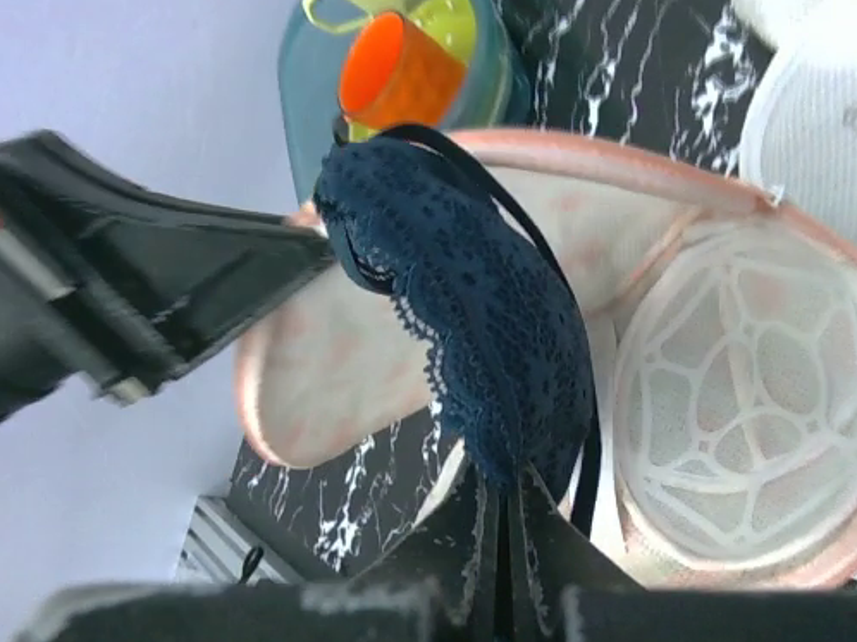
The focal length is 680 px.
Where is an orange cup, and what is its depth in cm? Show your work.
Location: (400, 76)
Endpoints: (369, 127), (426, 32)
Apparent span = sqrt((426 - 369)^2 + (127 - 32)^2) = 111 px
True span: about 8.5 cm
Depth = focal length * true span / apparent span = 680 * 8.5 / 111 = 52.1 cm
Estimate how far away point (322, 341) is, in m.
0.31
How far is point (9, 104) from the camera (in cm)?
62.7
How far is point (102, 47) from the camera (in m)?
0.66
